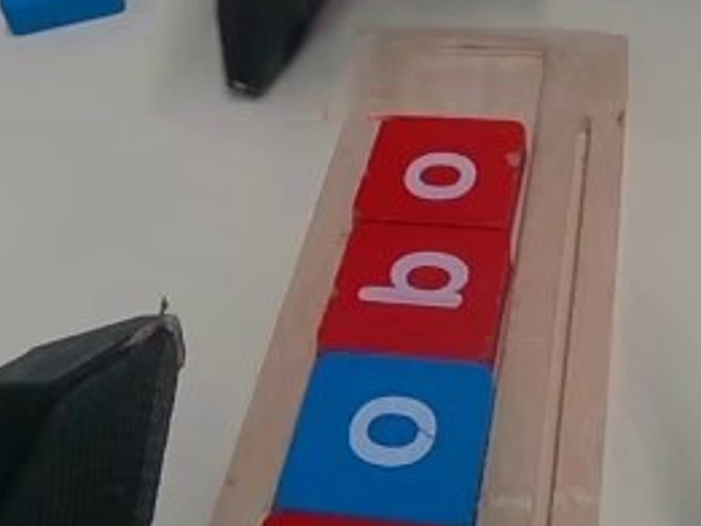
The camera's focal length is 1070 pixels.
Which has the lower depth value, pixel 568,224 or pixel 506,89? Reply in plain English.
Pixel 568,224 is the nearer one.
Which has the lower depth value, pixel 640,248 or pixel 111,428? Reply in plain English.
Pixel 111,428 is the nearer one.
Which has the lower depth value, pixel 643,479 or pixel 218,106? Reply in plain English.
Pixel 643,479 is the nearer one.
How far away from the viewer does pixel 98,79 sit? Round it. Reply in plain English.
The camera is 0.27 m from pixel 98,79.
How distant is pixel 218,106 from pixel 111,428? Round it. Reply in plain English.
~0.18 m
